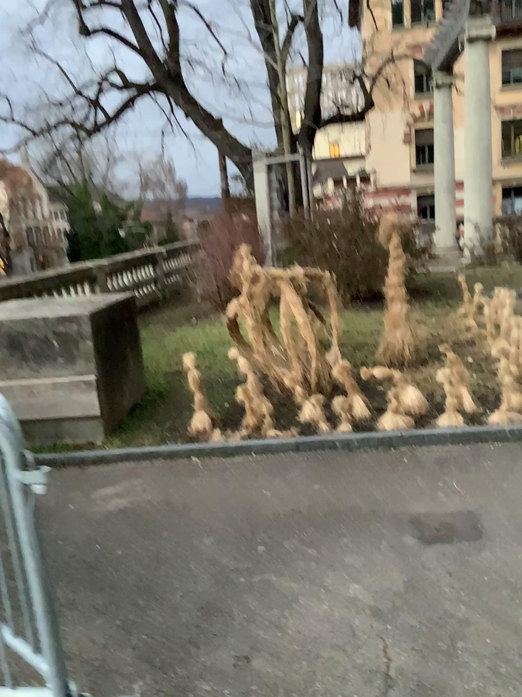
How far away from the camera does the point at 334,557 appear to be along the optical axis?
2.74 metres

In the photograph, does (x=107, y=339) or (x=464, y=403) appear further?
(x=107, y=339)

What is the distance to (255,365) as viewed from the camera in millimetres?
4750

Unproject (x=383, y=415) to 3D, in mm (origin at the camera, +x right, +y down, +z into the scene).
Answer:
(812, 440, 4090)

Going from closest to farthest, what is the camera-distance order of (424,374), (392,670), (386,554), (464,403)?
(392,670), (386,554), (464,403), (424,374)

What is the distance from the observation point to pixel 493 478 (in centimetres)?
335

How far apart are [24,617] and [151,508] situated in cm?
160

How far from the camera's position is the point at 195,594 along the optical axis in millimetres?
2553

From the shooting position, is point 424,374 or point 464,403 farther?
point 424,374

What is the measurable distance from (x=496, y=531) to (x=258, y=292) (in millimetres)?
2603

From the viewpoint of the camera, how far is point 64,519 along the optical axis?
337 centimetres

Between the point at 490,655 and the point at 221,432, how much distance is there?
258cm

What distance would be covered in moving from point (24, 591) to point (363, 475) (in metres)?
2.21

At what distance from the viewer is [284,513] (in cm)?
320

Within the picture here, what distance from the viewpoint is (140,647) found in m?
2.26

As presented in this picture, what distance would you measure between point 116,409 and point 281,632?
2742mm

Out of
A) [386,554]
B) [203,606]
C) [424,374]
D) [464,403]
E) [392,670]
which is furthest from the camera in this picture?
[424,374]

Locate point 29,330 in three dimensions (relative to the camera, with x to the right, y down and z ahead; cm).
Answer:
(-165, -13, 440)

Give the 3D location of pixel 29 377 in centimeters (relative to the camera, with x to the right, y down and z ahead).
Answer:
(-165, 21, 441)

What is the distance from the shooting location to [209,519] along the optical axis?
321 centimetres

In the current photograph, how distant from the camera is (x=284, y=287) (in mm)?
4718

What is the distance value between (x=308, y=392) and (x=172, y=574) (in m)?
2.02

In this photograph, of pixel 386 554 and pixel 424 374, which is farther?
pixel 424 374
